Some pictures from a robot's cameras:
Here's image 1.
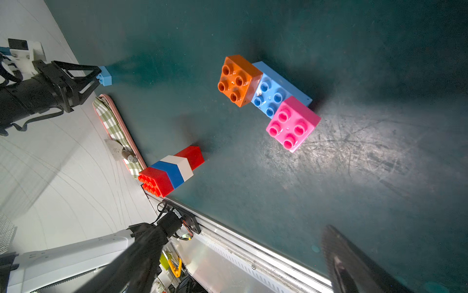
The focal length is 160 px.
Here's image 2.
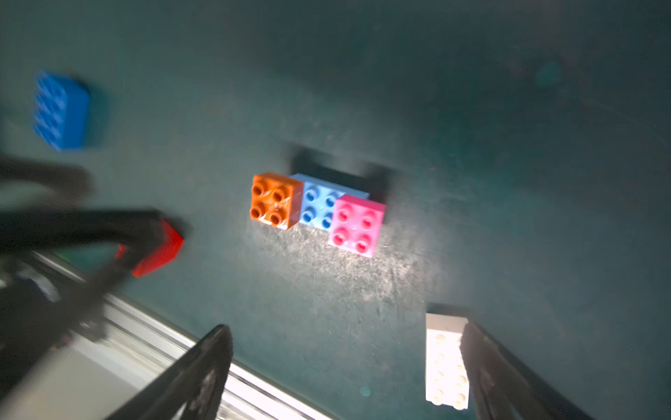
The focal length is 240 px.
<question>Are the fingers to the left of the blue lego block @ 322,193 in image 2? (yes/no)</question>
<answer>No.</answer>
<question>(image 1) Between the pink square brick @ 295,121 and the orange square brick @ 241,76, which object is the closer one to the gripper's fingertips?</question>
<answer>pink square brick</answer>
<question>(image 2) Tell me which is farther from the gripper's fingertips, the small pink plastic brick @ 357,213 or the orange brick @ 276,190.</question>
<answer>orange brick</answer>
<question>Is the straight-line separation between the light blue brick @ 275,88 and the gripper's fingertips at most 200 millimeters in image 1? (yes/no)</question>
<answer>Yes.</answer>
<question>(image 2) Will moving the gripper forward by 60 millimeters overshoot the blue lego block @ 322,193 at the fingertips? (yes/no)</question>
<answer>No.</answer>
